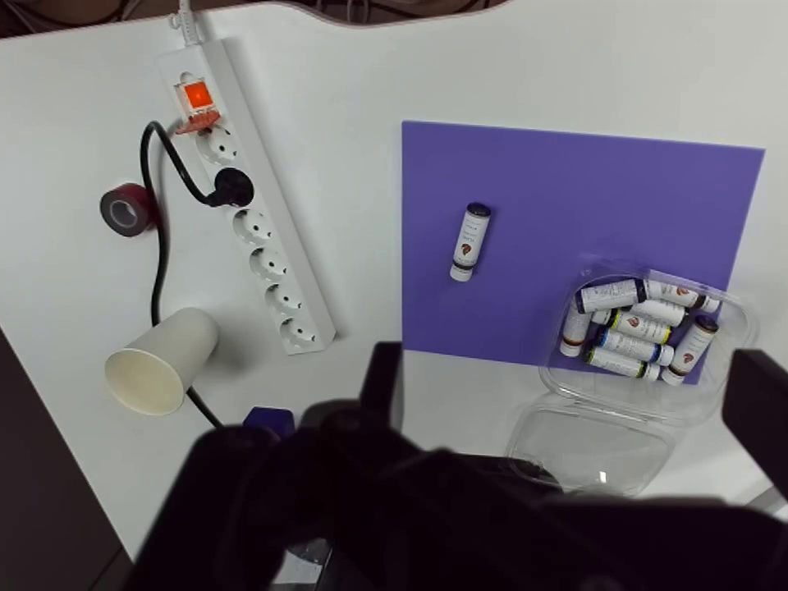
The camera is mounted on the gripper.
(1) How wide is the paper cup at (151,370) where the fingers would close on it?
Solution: ~3.2 in.
